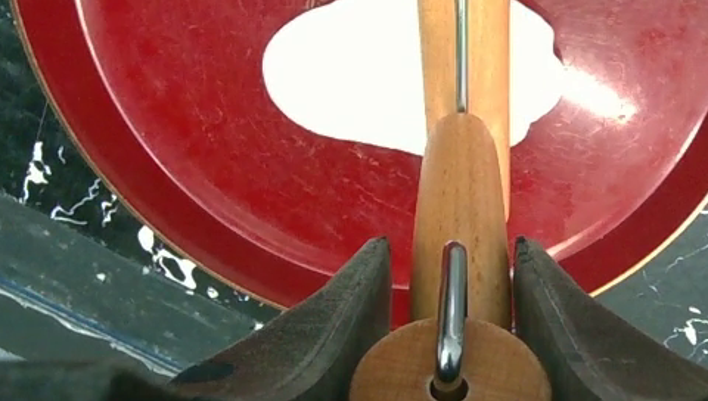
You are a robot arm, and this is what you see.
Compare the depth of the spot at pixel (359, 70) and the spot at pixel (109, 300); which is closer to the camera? the spot at pixel (359, 70)
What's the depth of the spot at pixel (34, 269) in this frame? around 40.7 cm
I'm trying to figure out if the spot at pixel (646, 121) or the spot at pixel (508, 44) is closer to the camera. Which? the spot at pixel (508, 44)
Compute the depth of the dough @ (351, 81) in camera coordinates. around 28.3 cm
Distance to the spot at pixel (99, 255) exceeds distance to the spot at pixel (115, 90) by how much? around 6.9 cm
